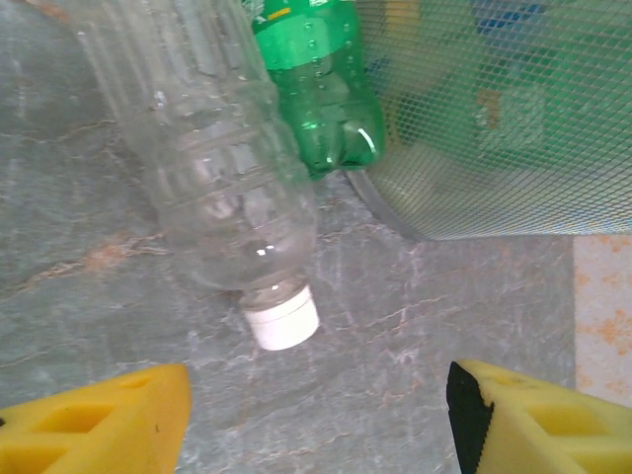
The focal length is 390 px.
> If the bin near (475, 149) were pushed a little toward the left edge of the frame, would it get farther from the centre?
No.
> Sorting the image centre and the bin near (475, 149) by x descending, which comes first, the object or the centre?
The object.
